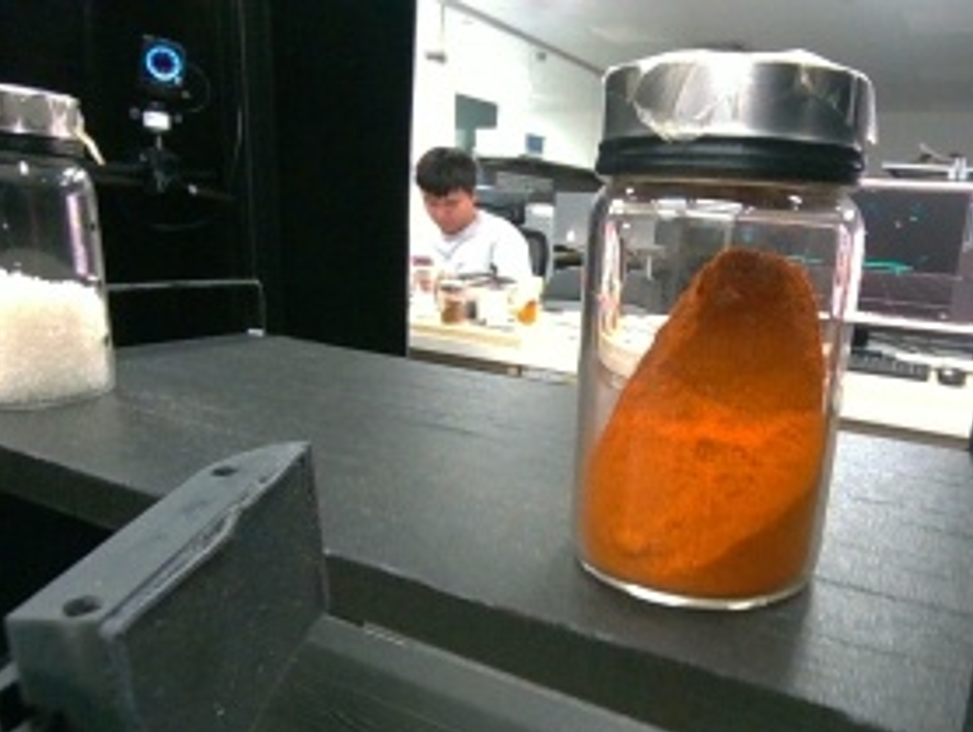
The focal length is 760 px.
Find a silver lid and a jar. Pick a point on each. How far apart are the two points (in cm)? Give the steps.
Silver lid: pixel (691, 96), depth ≈ 13.5 cm
Jar: pixel (729, 236), depth ≈ 13.7 cm
Difference in the image plane ≈ 2.5 cm
Depth difference = 13.7 - 13.5 = 0.2 cm
Distance = sqrt(difference in the image plane^2 + depth difference^2) = sqrt(2.5^2 + 0.2^2) = 2.5 cm
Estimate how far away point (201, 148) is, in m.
1.368
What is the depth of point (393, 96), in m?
1.354
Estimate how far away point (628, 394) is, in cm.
14.7
